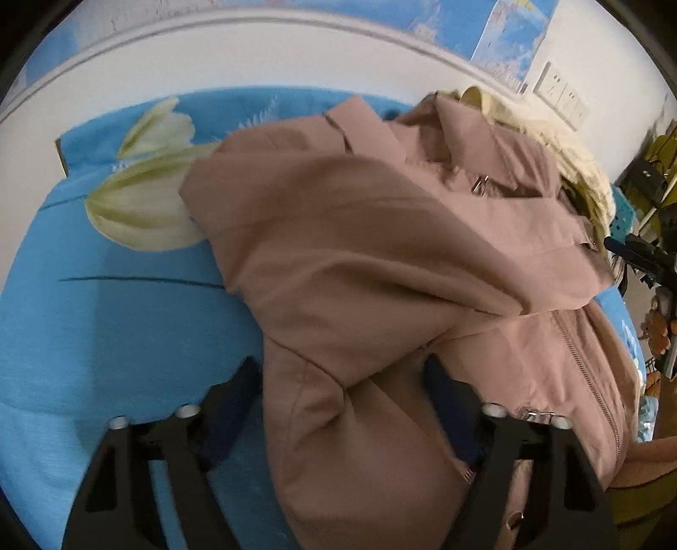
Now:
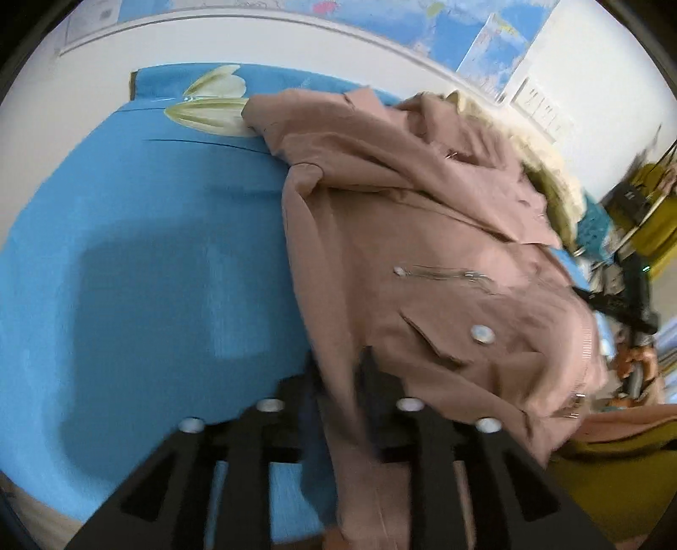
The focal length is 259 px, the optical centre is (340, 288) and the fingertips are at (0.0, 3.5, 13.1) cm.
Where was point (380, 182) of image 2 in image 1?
[425, 340]
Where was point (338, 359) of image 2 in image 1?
out of view
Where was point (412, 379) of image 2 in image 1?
out of view
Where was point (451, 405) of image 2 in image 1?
out of view
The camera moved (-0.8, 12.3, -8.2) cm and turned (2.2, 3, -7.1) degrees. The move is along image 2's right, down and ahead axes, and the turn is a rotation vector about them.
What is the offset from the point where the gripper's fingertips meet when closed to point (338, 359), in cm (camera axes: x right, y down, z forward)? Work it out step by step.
Same point in image 1: out of view, so can't triangulate
Depth ≈ 11.6 cm
Right of the camera = (x − centre x) × depth ÷ focal length = (338 − 340) × 11.6 ÷ 259 = -0.1 cm
Down from the camera = (y − centre y) × depth ÷ focal length = (359 − 288) × 11.6 ÷ 259 = 3.2 cm
From the fingertips = (right, down, depth) − fingertips = (-0.1, 3.2, 11.6) − (0.0, 3.5, 13.1) = (-0.1, -0.3, -1.5) cm
Is that point where the fingertips would close? yes
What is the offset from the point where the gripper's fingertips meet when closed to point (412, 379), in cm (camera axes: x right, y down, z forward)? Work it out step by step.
Same point in image 1: out of view, so can't triangulate
Depth ≈ 12.3 cm
Right of the camera ≈ 3.7 cm
Down from the camera ≈ 4.7 cm
From the fingertips = (right, down, depth) − fingertips = (3.7, 4.7, 12.3) − (0.0, 3.5, 13.1) = (3.7, 1.2, -0.8) cm
Is that point where the fingertips would close? maybe
